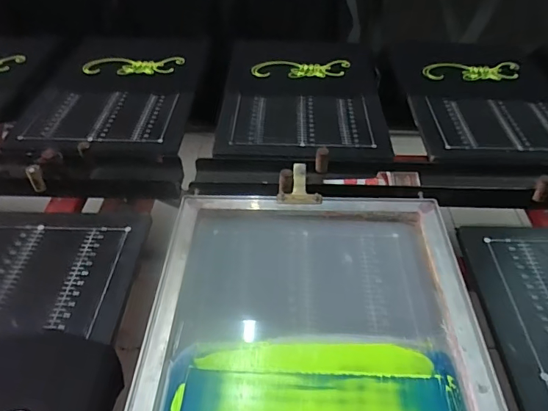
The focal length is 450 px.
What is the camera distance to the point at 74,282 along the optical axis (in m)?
0.712

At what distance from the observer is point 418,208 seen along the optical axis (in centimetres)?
80.1

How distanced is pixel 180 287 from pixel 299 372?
22.4 cm

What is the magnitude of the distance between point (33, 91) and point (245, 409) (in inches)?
38.28

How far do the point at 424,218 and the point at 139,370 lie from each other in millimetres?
516

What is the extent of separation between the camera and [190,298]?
27.07 inches

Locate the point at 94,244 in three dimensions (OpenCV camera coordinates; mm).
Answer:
(-308, 67, 768)

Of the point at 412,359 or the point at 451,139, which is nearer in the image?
the point at 412,359

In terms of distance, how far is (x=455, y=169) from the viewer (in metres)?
0.913

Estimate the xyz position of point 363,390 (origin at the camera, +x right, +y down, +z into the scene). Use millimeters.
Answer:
(117, 242, 584)

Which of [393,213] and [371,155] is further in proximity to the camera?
[371,155]

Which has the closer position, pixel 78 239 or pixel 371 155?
pixel 78 239

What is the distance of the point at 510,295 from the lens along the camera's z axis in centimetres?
70.0

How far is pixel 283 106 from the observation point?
1094 mm

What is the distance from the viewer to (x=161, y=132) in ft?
3.351

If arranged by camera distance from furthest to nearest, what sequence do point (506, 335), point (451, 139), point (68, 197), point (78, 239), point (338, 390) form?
point (451, 139)
point (68, 197)
point (78, 239)
point (506, 335)
point (338, 390)

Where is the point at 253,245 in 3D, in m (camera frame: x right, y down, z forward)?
(-0.036, 0.069, 0.772)

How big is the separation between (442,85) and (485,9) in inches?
53.17

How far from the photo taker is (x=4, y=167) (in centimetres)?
90.0

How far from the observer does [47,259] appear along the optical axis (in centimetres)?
74.8

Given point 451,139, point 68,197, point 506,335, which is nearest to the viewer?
point 506,335

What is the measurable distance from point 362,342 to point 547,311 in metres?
0.289

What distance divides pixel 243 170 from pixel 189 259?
260mm
